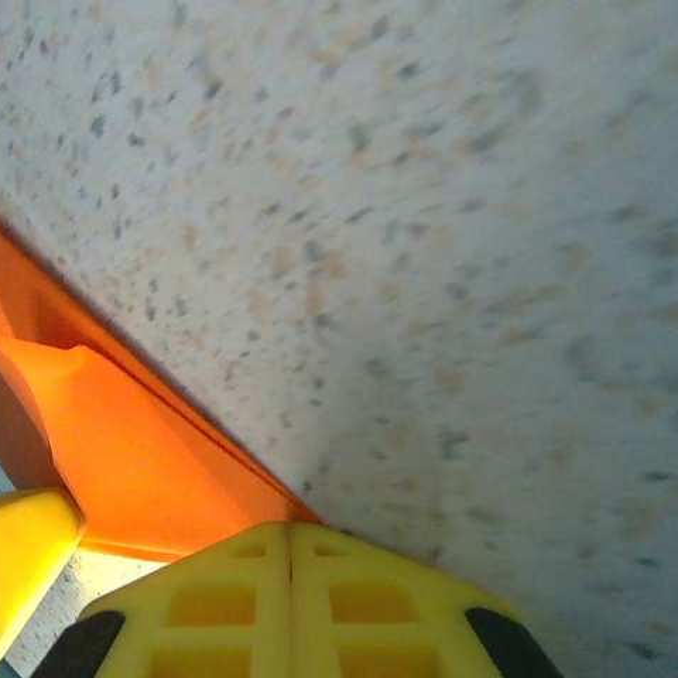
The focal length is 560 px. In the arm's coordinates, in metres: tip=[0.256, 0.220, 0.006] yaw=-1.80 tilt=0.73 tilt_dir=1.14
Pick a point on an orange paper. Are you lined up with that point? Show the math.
Orange paper: at (62, 403)
Spot straight below the gripper: (298, 546)
Gap right in the picture ≈ -0.074 m
Gap up in the picture ≈ 0.006 m
Picture right, in the arm's axes = (cos(yaw), sin(yaw)) = (cos(-1.80), sin(-1.80)) = (-0.227, -0.974)
Picture up, in the arm's axes = (-sin(yaw), cos(yaw)) = (0.974, -0.227)
Move = gap right · picture right + gap up · picture up = -0.074 · (-0.227, -0.974) + 0.006 · (0.974, -0.227) = (0.023, 0.071) m
Target = tip + move = (0.256, 0.220) + (0.023, 0.071) = (0.279, 0.291) m
Length of the move = √(0.023² + 0.071²) = 0.075 m
Lined up (within 0.02 m)? 0.075 ≥ 0.02, so no
